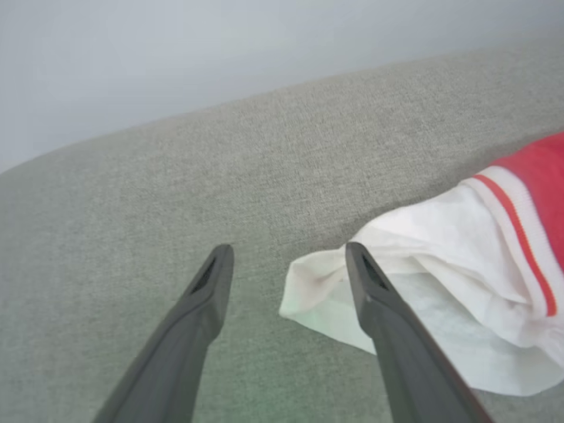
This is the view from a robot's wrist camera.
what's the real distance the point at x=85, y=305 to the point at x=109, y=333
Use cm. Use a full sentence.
The vector from the point at x=85, y=305 to the point at x=109, y=333 has a length of 3.0 centimetres.

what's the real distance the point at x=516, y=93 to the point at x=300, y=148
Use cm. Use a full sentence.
The vector from the point at x=516, y=93 to the point at x=300, y=148 has a length of 16.9 centimetres.

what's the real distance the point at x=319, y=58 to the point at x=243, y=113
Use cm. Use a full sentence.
The vector from the point at x=319, y=58 to the point at x=243, y=113 has a length of 11.7 centimetres.

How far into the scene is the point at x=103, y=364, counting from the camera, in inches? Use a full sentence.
The distance between the lens and the point at x=103, y=364 is 6.7 inches.

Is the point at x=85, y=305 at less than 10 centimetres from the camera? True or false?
false

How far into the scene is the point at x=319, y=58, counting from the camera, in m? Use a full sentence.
The range from the camera to the point at x=319, y=58 is 0.298 metres.

